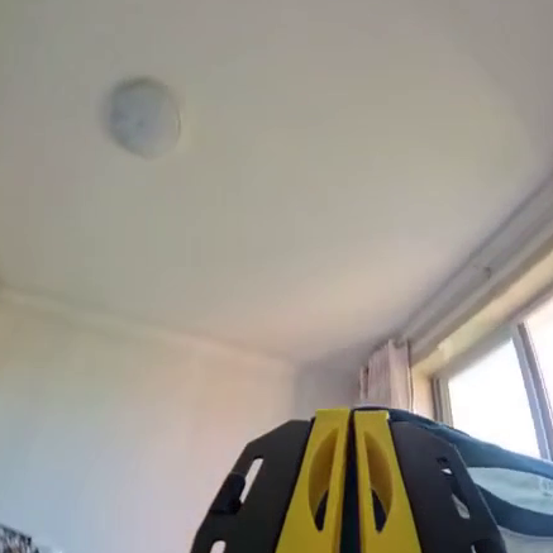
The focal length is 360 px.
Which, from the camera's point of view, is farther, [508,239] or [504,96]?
[508,239]

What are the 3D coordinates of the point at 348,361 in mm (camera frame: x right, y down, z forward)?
(665, 773, 3195)

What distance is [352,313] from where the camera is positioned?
276.4cm

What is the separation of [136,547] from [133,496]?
372mm

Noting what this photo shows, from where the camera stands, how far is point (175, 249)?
2.572 m

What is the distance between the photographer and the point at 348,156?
1947 mm

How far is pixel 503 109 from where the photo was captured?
60.93 inches

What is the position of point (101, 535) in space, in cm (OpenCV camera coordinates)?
(-137.1, 166.7, 194.7)

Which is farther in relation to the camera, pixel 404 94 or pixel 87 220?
pixel 87 220

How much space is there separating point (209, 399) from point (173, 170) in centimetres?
177.0

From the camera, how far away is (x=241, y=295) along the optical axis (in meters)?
2.789

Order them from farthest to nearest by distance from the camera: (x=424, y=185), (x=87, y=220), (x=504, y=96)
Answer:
(x=87, y=220) → (x=424, y=185) → (x=504, y=96)

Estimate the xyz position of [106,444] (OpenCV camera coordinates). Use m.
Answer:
(-1.367, 1.161, 2.409)

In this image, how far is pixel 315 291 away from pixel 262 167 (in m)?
1.011

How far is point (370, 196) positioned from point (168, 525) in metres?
2.587

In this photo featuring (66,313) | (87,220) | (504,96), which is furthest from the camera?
(66,313)

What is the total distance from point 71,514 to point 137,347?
4.795 ft

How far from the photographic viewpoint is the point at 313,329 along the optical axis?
9.682 ft

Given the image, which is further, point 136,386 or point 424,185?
point 136,386

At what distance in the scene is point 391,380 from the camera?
8.261 feet

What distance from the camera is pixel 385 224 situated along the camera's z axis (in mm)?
2192

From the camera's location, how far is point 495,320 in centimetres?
213.9

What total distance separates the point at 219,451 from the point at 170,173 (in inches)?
78.69
